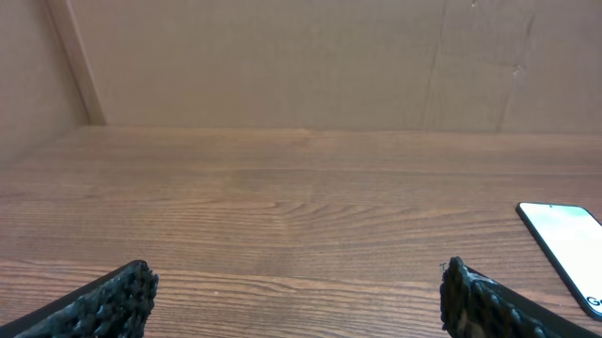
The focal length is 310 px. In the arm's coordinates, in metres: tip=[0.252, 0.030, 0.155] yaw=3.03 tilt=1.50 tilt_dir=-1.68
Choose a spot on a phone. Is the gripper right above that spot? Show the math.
Phone: pixel (562, 225)
Spot straight below the gripper: below the image
Error right in the image ≈ 0.294 m
Error up in the image ≈ 0.201 m
Image right, in the arm's axes = (cos(yaw), sin(yaw)) = (cos(3.03), sin(3.03)) = (-0.994, 0.111)
Image up, in the arm's axes = (-sin(yaw), cos(yaw)) = (-0.111, -0.994)
Move = error right * image right + error up * image up = 0.294 * (-0.994, 0.111) + 0.201 * (-0.111, -0.994) = (-0.315, -0.167) m
Target = tip + move = (0.252, 0.030) + (-0.315, -0.167) = (-0.063, -0.137) m
Distance to move = sqrt((-0.315)^2 + (-0.167)^2) = 0.357 m
Lined up (within 0.02 m)? 0.357 >= 0.02, so no
